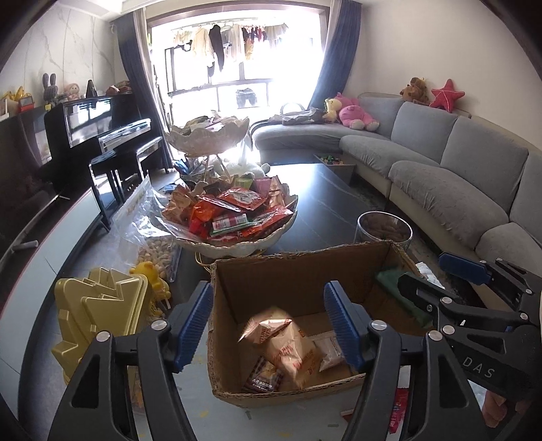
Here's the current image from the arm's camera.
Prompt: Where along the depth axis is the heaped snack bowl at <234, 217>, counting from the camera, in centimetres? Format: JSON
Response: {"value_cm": 37.8}

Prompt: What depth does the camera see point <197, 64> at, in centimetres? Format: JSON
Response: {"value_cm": 245.8}

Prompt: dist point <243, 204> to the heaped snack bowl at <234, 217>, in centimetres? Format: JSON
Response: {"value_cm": 5.6}

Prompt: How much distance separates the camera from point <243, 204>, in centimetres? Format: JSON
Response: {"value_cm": 42.4}

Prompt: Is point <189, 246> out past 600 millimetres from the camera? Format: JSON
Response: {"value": false}

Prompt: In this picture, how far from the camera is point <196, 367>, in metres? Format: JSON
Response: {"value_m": 0.252}

